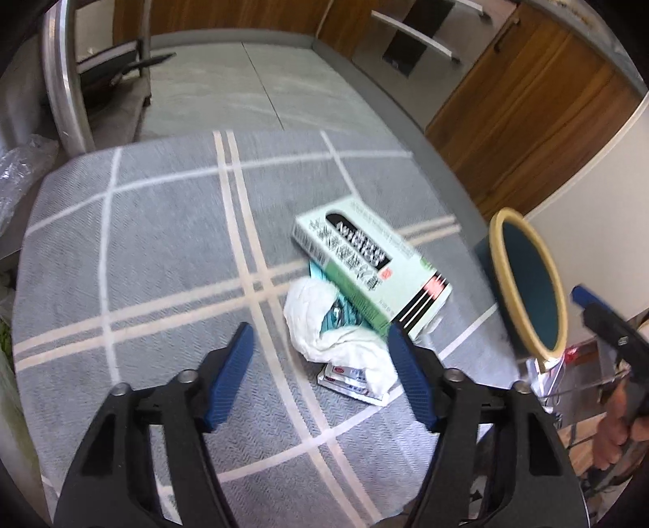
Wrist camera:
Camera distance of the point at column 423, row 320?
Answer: ~16.8 cm.
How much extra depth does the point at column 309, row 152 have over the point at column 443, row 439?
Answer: ~21.4 cm.
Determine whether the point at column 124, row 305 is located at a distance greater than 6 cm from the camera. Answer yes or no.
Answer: Yes.
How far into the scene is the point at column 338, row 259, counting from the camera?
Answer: ~17.9 cm.
